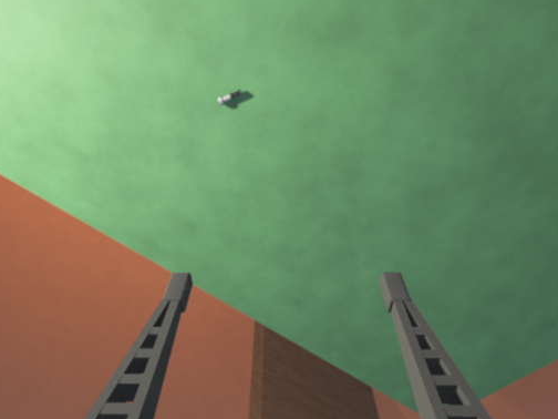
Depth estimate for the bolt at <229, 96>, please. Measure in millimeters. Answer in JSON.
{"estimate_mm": 396}
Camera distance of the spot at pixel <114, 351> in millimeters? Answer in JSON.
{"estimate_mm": 1881}
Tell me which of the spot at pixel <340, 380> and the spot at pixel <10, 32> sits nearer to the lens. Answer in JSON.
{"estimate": "spot at pixel <10, 32>"}
